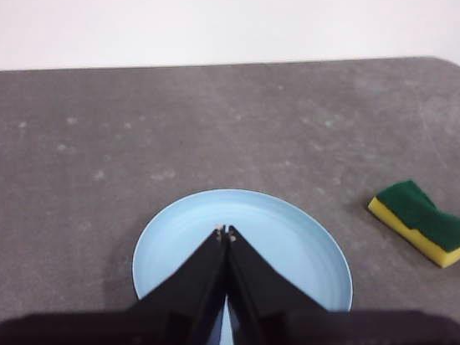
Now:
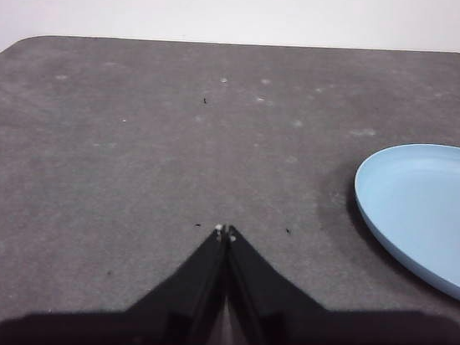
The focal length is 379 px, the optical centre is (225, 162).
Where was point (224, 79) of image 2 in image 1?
[23, 124]
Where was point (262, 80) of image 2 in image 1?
[67, 120]
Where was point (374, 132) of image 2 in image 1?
[174, 173]
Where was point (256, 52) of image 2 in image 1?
[66, 79]
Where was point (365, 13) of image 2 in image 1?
[175, 32]
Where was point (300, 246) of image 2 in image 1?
hidden
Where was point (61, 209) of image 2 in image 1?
out of view
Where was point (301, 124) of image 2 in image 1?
[103, 174]
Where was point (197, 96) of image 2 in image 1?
out of view
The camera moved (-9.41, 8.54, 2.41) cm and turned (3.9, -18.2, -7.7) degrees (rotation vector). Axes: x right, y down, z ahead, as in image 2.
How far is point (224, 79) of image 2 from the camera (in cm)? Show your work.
Same point in image 1: (23, 124)
Lens distortion: small
With the camera's turn undone = (23, 124) rotated by (-3.9, 18.2, 7.7) degrees = (164, 136)
Shift in x = 164 - 224 = -60 px
Pixels from centre = 164 - 225 = -61 px
Depth = (focal length * move right - pixels from centre * move ahead) / shift = (379 * (-9.41) - (-61) * 2.41) / (-60) = (-3566.39 - (-147.01)) / (-60) = -3419.38 / (-60) = 57.0 cm
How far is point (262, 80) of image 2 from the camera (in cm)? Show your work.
Same point in image 1: (67, 120)
Lens distortion: small
With the camera's turn undone = (67, 120) rotated by (-3.9, 18.2, 7.7) degrees = (201, 137)
Shift in x = 201 - 262 = -61 px
Pixels from centre = 201 - 225 = -24 px
Depth = (focal length * move right - pixels from centre * move ahead) / shift = (379 * (-9.41) - (-24) * 2.41) / (-61) = (-3566.39 - (-57.84)) / (-61) = -3508.55 / (-61) = 57.5 cm
